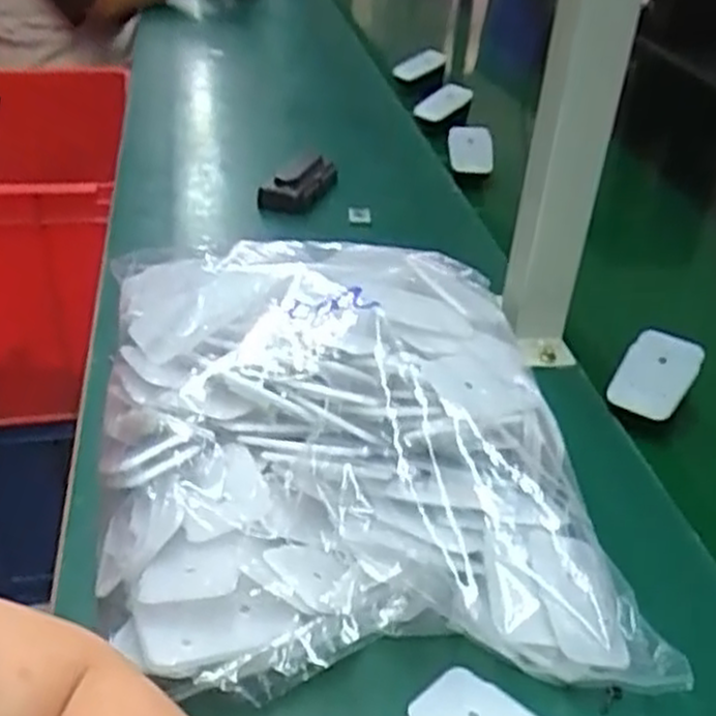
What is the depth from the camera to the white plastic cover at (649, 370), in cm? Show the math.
Opposite edges: (676, 336), (634, 415)
Physical size across the line of sight ≈ 6.0 cm
Apparent size = √((676 - 634)² + (415 - 336)²) = 89 px
Focal length ≈ 820 px
Distance = focal length · physical size / apparent size = 820 · 6.0 / 89 = 55.3 cm
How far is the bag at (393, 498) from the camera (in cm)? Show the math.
Opposite edges: (100, 625), (653, 629)
Physical size across the line of sight ≈ 30.9 cm
Apparent size = √((653 - 100)² + (629 - 625)²) = 553 px
Distance = focal length · physical size / apparent size = 820 · 30.9 / 553 = 45.8 cm
